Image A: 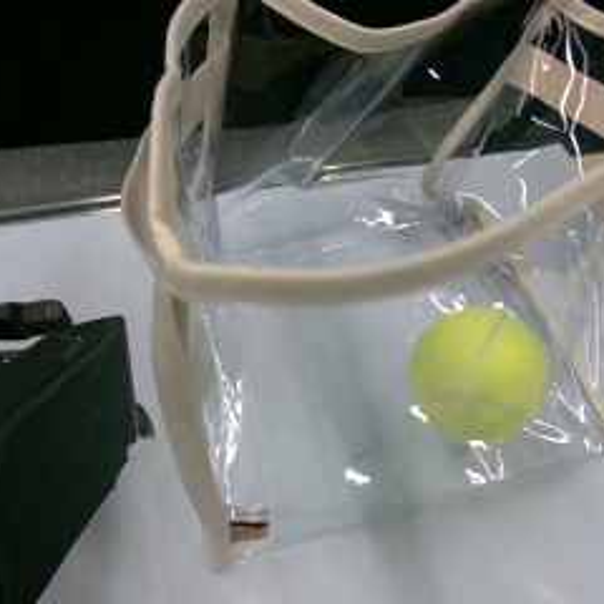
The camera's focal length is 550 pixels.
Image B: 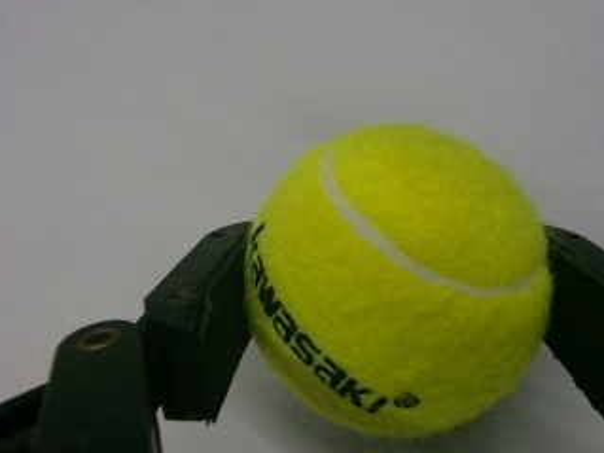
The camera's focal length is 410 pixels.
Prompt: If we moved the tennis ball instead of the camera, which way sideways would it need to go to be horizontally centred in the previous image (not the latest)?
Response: left

